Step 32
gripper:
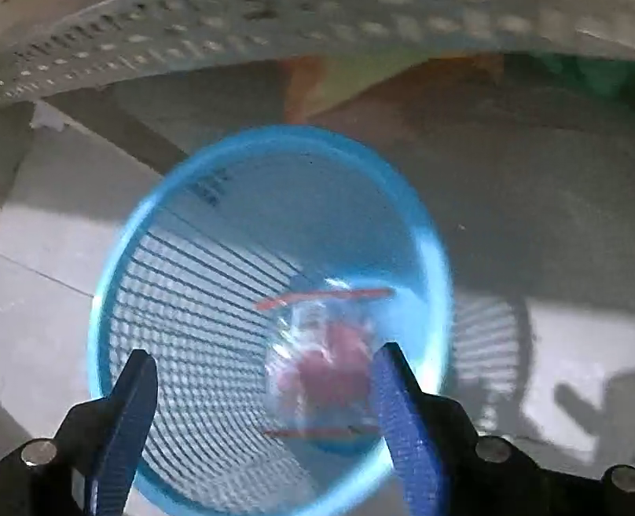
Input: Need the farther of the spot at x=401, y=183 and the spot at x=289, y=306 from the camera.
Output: spot at x=289, y=306
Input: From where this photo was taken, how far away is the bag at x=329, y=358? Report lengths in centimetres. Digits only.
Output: 42.2
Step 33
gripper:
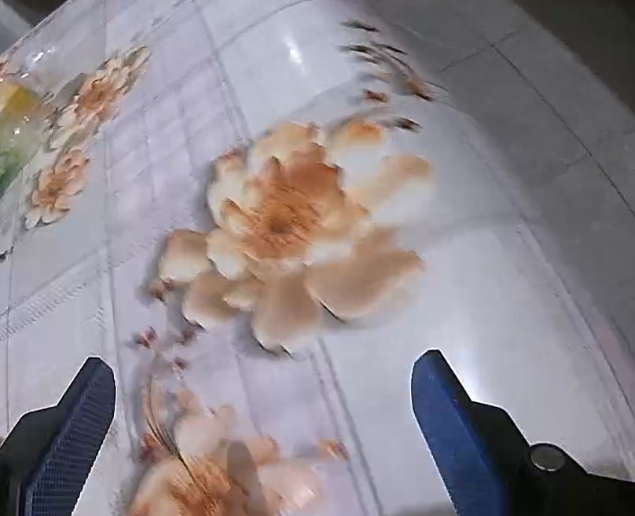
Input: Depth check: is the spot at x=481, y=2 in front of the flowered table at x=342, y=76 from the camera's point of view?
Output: no
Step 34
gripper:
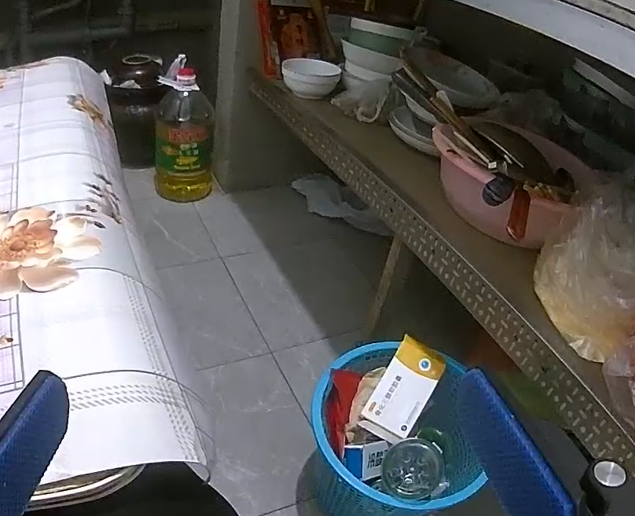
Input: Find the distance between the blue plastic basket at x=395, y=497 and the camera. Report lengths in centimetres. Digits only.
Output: 49.5
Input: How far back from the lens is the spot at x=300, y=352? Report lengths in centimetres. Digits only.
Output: 92.4
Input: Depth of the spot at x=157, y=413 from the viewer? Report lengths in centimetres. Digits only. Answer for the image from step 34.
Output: 24.4
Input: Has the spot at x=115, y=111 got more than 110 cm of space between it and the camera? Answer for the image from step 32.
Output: no
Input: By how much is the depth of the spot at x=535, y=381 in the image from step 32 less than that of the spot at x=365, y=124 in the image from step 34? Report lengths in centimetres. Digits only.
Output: 51.9
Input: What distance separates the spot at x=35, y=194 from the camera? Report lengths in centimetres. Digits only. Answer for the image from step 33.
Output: 32.5
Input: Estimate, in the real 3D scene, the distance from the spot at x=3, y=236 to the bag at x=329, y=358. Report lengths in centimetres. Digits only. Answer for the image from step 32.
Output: 81.1
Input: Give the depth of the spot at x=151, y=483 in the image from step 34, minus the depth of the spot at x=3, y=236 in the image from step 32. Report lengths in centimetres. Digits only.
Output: -64.4
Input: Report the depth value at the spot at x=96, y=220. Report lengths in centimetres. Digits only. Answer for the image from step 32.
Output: 71.7
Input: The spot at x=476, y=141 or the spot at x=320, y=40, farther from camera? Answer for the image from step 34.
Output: spot at x=320, y=40
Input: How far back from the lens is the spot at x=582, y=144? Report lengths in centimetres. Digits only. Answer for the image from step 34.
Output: 71.4
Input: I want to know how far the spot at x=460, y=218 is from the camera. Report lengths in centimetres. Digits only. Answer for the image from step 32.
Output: 45.2
